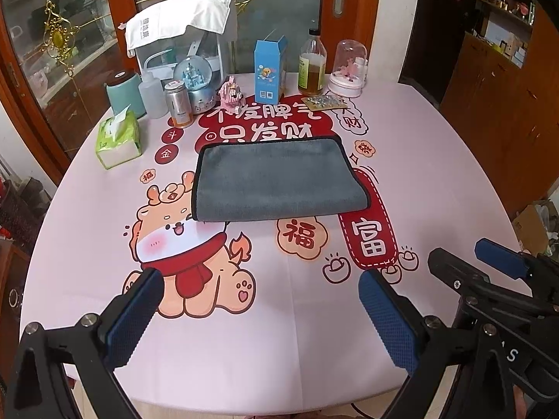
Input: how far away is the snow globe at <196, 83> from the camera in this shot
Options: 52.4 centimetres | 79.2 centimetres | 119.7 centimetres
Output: 52.4 centimetres
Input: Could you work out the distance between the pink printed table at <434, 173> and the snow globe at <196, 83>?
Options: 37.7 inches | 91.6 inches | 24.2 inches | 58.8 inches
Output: 24.2 inches
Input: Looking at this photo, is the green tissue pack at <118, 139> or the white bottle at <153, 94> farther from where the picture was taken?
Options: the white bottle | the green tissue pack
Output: the white bottle
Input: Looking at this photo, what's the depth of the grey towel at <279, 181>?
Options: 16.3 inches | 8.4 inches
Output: 16.3 inches
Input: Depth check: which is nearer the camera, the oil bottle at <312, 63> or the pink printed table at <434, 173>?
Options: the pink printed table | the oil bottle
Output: the pink printed table
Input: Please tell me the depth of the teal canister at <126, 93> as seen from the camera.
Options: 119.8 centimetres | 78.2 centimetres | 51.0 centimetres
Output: 51.0 centimetres
